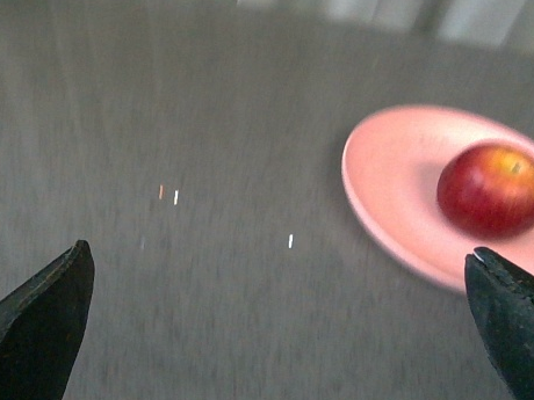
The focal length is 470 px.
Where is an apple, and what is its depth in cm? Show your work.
Location: (492, 188)
Edge pixels: (471, 234), (515, 147)
Apparent size = √((515 − 471)² + (234 − 147)²) = 97 px
Physical size ≈ 7.7 cm
Distance from the camera = focal length × physical size ÷ apparent size = 470 × 7.7 ÷ 97 = 37.3 cm
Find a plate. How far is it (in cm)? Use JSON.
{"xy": [399, 150], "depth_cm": 46.7}
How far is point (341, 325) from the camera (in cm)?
32.3
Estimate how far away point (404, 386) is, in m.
0.294
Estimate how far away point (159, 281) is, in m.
0.337
